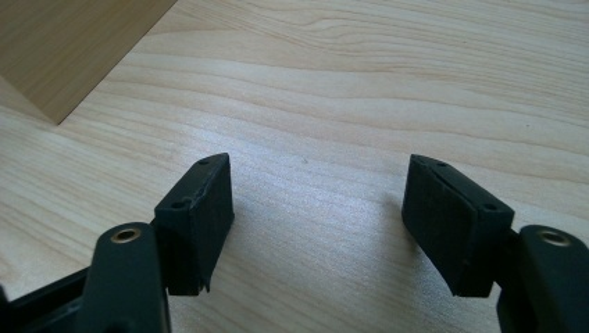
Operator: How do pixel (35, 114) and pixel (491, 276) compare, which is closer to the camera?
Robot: pixel (491, 276)
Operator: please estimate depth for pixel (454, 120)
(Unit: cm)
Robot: 12.8 centimeters
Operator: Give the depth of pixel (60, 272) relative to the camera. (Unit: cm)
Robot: 9.7 centimeters
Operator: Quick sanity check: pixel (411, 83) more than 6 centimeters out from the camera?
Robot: yes
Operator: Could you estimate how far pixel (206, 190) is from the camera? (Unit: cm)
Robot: 7.3 centimeters
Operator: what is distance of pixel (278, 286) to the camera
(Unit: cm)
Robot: 9.5 centimeters
